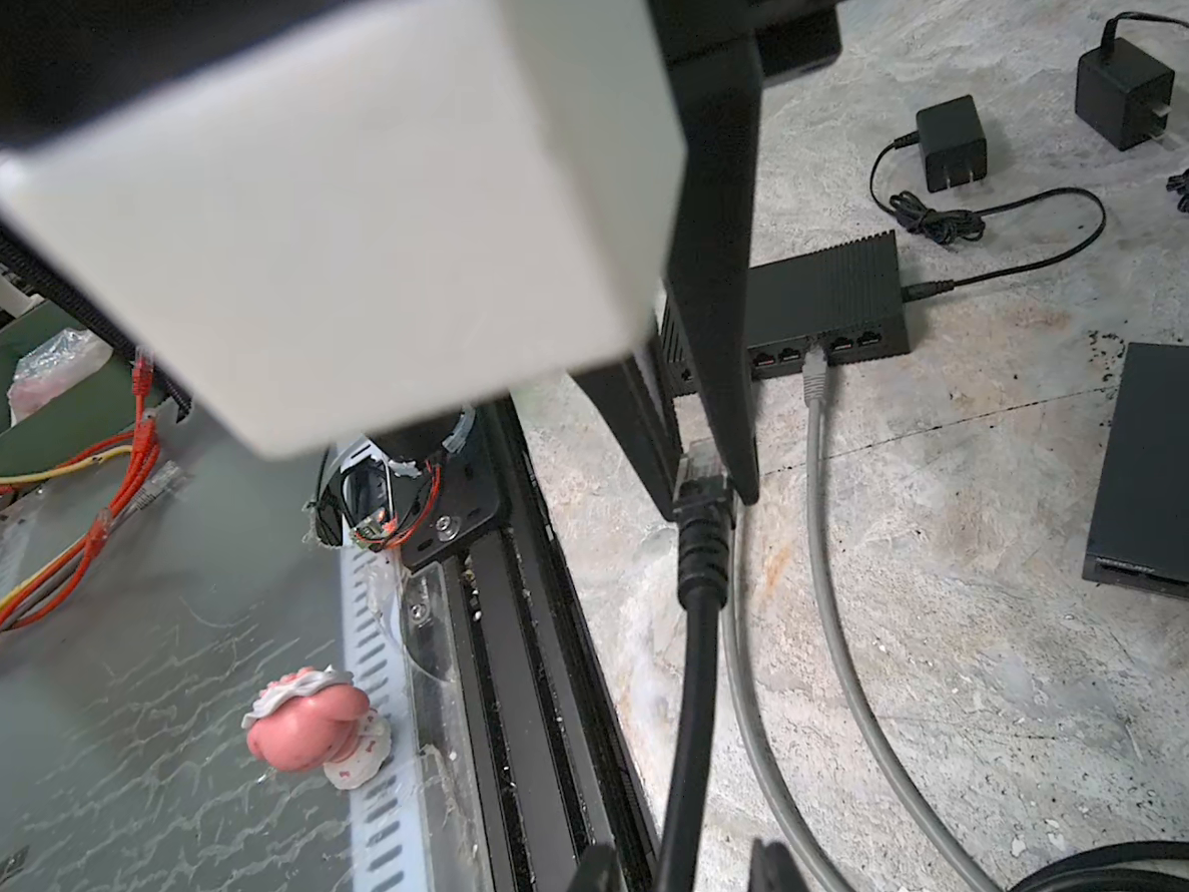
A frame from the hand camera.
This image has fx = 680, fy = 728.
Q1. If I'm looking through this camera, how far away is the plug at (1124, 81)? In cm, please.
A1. I'd say 36.9 centimeters.

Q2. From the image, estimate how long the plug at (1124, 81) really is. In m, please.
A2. Estimated 0.062 meters.

